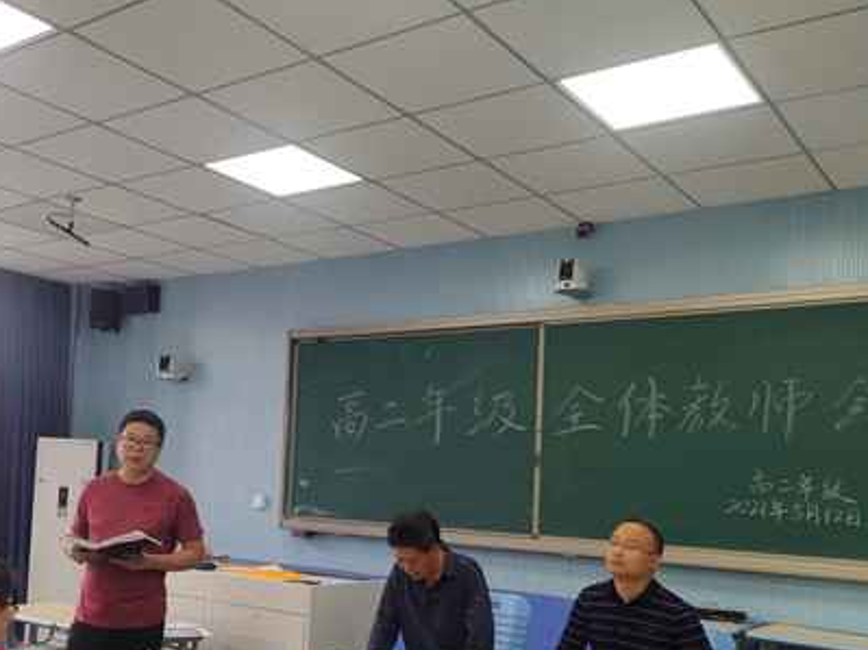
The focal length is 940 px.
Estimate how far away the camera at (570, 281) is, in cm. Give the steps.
Endpoints: (573, 257), (573, 299)
Real size ≈ 22.5 cm
Size in the image = 299 - 257 = 42 px
Distance = focal length * real size / size in the image = 940 * 22.5 / 42 = 503.6 cm
